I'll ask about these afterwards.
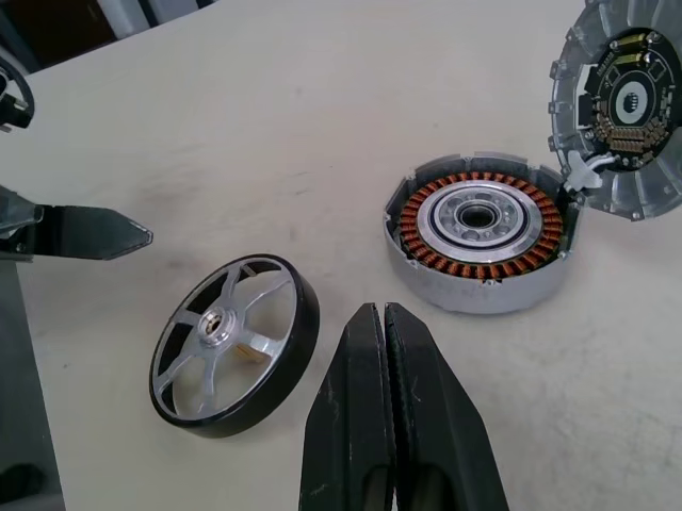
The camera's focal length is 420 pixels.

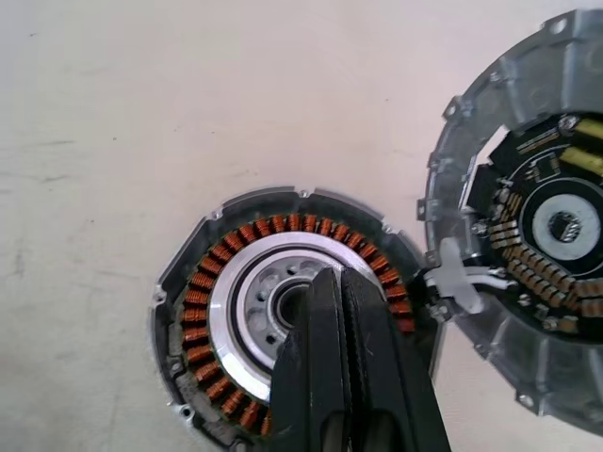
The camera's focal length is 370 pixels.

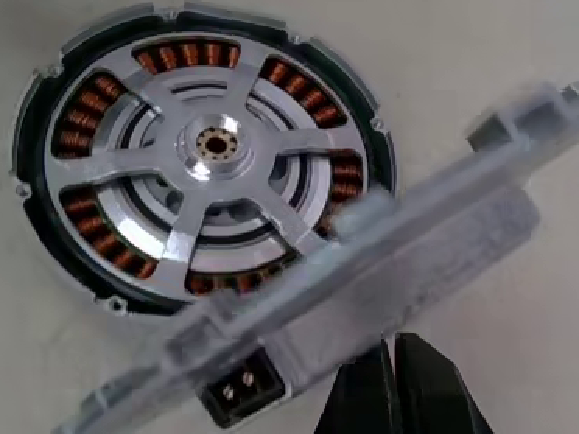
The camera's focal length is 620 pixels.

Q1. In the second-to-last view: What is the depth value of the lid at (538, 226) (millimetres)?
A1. 94mm.

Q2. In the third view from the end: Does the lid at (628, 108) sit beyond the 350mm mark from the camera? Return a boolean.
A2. False

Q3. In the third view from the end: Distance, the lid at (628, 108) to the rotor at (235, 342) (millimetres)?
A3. 183mm.

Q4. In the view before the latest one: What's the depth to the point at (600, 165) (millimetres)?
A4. 79mm.

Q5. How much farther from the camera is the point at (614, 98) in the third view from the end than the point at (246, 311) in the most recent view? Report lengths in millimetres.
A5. 86mm.

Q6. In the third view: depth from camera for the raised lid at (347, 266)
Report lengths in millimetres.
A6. 87mm.

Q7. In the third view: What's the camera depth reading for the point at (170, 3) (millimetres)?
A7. 216mm.

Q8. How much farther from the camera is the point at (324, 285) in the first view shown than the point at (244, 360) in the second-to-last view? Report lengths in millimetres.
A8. 116mm.

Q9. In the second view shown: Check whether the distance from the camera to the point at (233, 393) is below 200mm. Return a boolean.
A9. True

